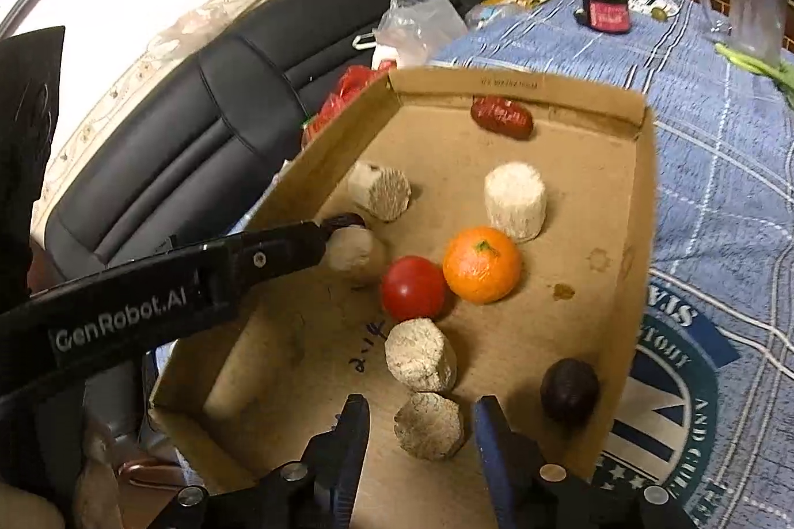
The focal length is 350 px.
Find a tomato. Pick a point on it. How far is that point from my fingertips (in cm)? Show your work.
Where the fingertips would meet: pixel (421, 410), depth ≈ 12.9 cm
Tomato: pixel (413, 290), depth ≈ 15.3 cm
Forward = object depth - fingertip depth = 15.3 - 12.9 = 2.4 cm
Right of the fingertips ≈ -0.4 cm
Down from the fingertips ≈ -4.6 cm
Total distance = √(forward² + right² + down²) = √(2.4² + (-0.4)² + (-4.6)²) = 5.2 cm
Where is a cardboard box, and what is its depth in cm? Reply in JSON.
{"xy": [243, 392], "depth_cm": 18.4}
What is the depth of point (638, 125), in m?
0.17
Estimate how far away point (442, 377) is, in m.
0.14
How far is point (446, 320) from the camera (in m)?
0.17
